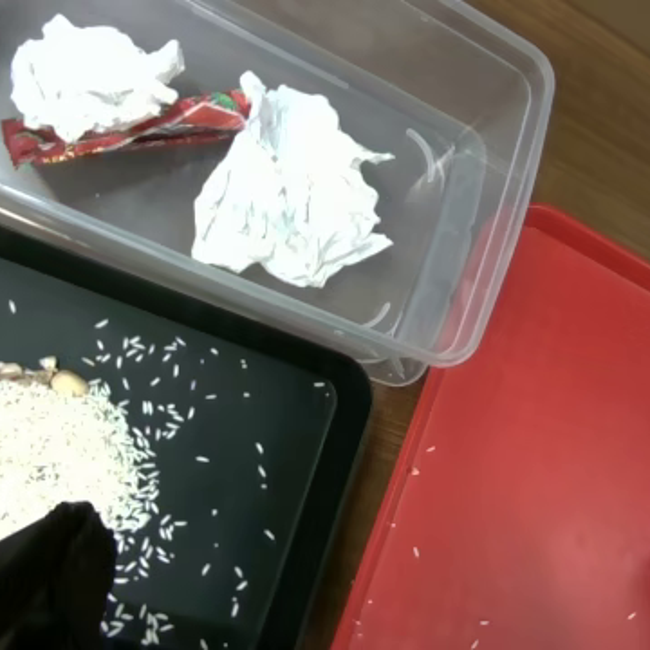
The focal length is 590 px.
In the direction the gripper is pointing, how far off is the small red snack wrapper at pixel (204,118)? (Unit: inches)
10.7in
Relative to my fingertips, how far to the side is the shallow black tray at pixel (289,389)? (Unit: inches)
2.4in left
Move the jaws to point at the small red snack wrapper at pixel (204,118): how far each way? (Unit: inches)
4.1in left and 1.3in up
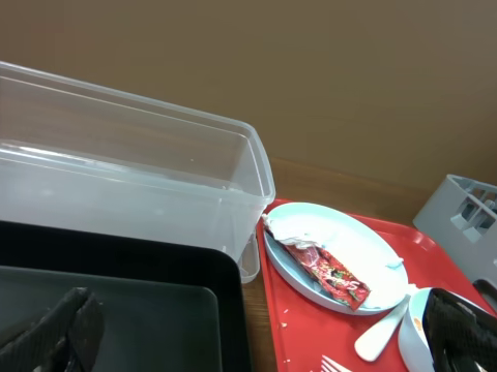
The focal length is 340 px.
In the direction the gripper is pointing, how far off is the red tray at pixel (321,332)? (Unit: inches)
6.0in
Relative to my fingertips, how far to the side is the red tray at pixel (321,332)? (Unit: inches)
2.2in right
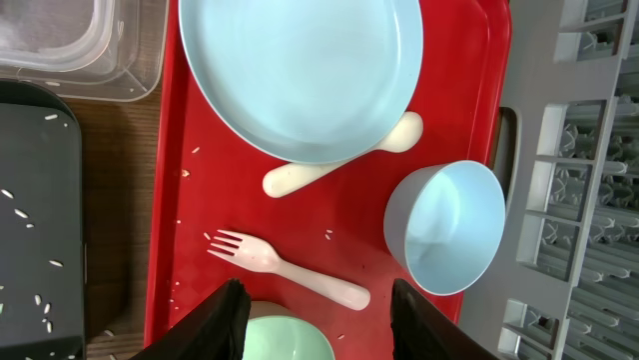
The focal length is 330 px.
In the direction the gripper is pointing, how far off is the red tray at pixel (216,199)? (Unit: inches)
5.3in
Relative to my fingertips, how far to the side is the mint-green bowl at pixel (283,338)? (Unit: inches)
1.1in left
